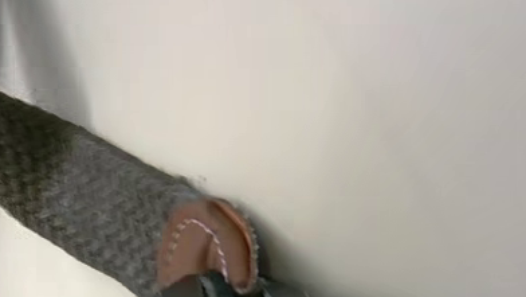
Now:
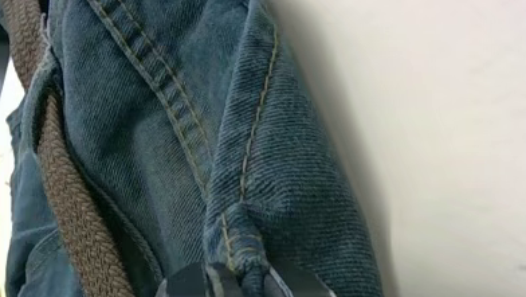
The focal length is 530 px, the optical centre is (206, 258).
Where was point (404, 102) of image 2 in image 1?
out of view
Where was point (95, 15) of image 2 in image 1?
out of view
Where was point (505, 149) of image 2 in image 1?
out of view
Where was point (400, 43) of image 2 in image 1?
out of view
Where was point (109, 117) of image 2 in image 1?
out of view
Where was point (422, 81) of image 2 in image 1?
out of view
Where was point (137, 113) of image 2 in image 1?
out of view
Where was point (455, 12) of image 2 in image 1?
out of view
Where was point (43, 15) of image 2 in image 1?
out of view
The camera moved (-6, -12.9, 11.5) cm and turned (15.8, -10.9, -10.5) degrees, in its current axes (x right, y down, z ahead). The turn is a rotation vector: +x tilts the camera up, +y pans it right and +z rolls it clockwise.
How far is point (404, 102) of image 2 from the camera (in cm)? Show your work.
Match in image 1: out of view, so can't triangulate
Estimated depth ≈ 9.9 cm
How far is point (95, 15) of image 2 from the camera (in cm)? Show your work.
Match in image 1: out of view, so can't triangulate
Estimated depth ≈ 17.1 cm
